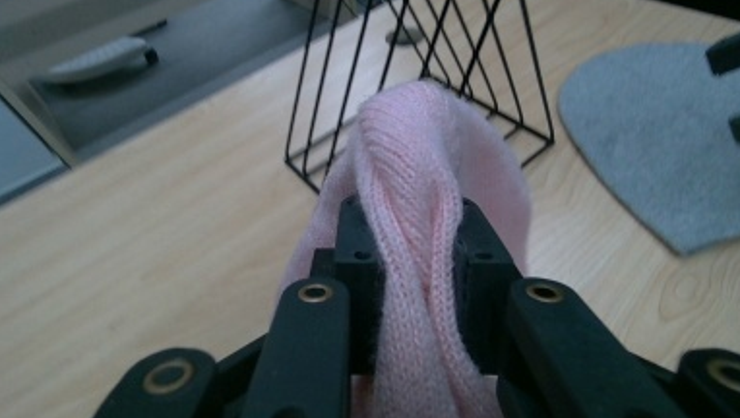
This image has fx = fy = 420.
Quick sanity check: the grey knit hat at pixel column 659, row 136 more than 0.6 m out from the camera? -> No.
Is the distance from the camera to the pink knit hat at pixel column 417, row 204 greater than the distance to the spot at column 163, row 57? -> No.
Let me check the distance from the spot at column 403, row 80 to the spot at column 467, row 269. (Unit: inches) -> About 16.2 in.
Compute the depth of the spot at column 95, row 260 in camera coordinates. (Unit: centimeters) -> About 34.8 cm.
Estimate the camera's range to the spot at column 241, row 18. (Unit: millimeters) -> About 1851 mm.
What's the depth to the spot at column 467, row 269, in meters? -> About 0.081 m.
